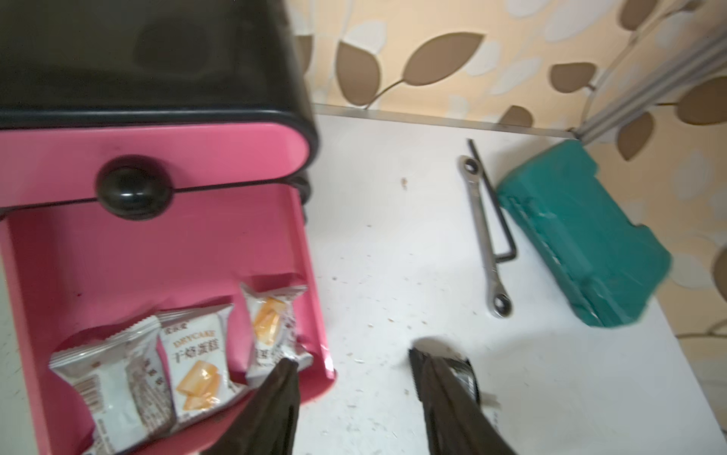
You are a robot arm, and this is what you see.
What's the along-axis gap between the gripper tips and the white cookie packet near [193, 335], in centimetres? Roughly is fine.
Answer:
7 centimetres
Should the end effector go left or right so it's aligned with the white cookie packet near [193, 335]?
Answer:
Left
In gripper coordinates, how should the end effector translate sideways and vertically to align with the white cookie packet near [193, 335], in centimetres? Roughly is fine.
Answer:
Left: 12 centimetres, then down: 6 centimetres
